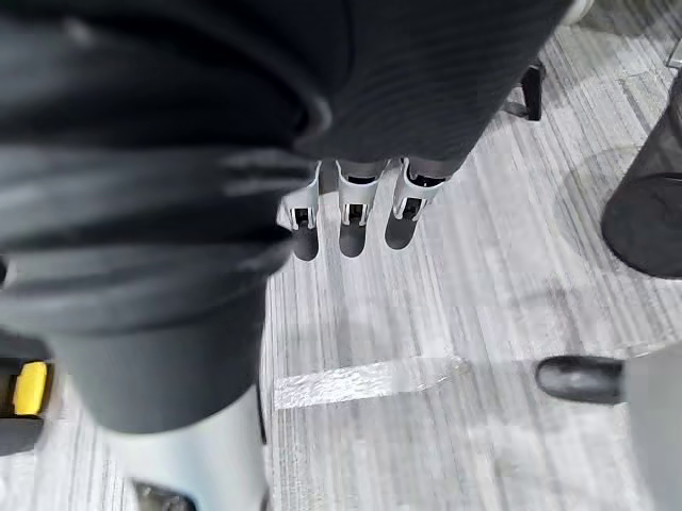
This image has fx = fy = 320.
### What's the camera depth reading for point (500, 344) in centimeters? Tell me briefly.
The camera sees point (500, 344) at a depth of 52.6 cm.

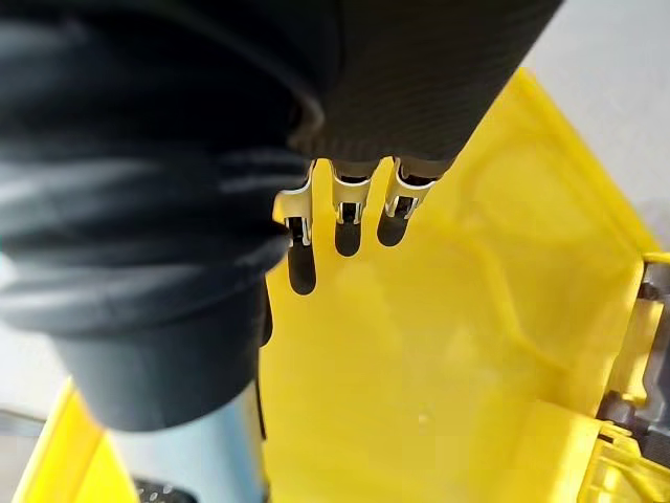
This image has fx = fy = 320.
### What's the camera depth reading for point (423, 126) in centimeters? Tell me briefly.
The camera sees point (423, 126) at a depth of 7.3 cm.

